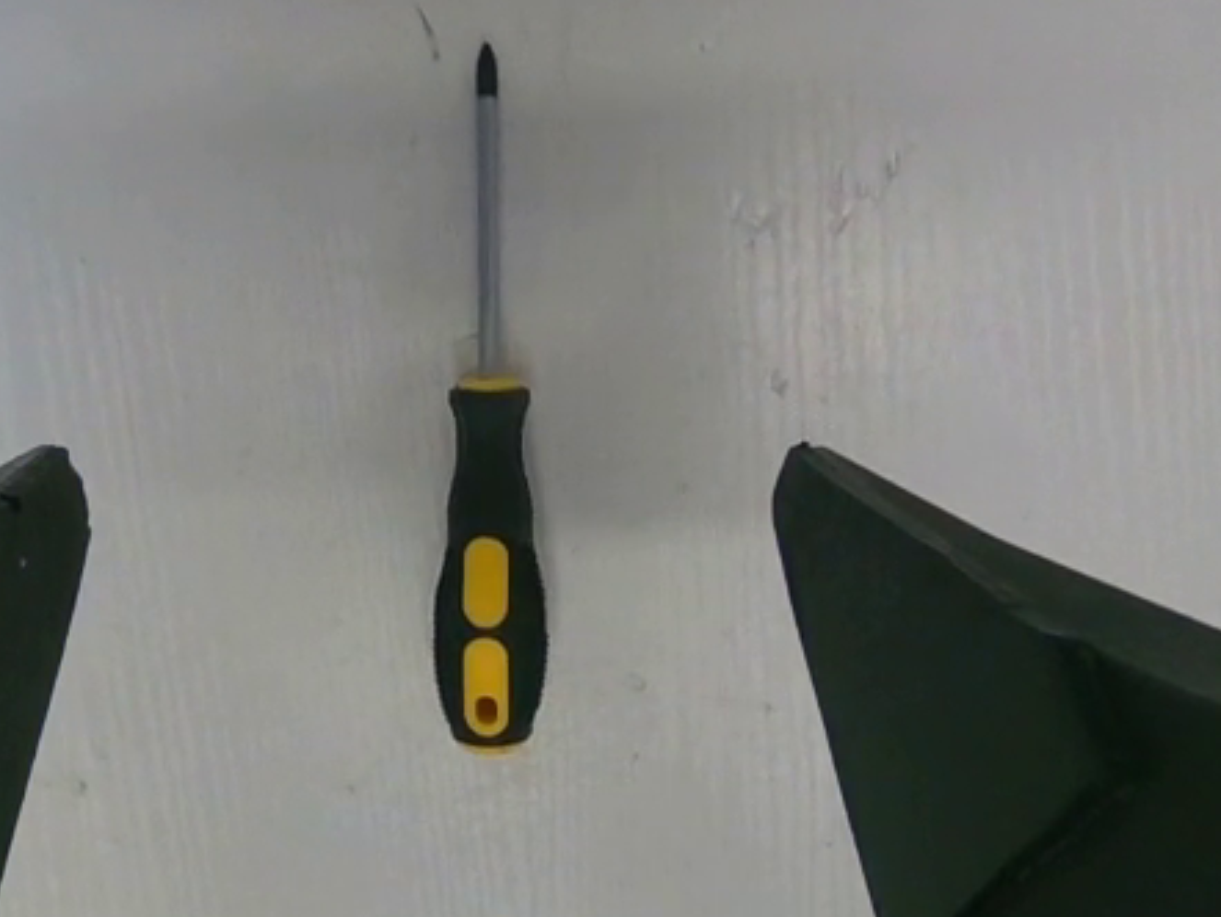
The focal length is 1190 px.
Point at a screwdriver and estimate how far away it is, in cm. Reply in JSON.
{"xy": [487, 595], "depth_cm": 25.8}
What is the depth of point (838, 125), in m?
0.260
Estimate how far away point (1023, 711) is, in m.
0.088
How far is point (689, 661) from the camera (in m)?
0.279
